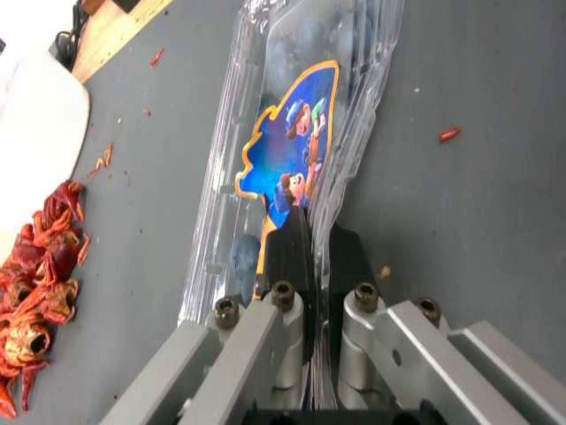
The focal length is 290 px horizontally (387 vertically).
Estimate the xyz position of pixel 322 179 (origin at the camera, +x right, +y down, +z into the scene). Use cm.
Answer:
(1.9, -1.2, 14.2)

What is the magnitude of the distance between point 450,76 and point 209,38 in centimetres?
21.9

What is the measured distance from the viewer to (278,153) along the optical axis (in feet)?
0.537

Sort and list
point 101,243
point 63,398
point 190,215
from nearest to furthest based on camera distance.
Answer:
point 190,215
point 63,398
point 101,243

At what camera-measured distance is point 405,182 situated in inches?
5.10

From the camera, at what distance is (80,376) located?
0.814ft

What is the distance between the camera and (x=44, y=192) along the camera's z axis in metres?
0.371

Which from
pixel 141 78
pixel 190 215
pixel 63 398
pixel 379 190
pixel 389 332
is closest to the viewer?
pixel 389 332

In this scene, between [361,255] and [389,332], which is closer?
[389,332]

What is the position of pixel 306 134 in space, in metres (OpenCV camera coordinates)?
(0.012, -0.032, 0.155)

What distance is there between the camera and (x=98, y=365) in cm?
23.7

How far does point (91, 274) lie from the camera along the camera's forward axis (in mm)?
285

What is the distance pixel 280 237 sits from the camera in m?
0.119

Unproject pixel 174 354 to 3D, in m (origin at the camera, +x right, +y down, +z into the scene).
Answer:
(-0.028, 0.027, 0.072)

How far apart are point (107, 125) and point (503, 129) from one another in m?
0.411

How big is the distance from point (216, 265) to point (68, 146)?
1.089 feet

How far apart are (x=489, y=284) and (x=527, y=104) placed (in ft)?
0.182

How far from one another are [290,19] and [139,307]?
0.636 ft

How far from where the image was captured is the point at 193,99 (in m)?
0.259

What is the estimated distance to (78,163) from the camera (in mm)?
392

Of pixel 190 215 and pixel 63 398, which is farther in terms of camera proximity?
pixel 63 398

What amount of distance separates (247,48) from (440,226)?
0.154 metres

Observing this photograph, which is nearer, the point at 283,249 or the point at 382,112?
the point at 283,249
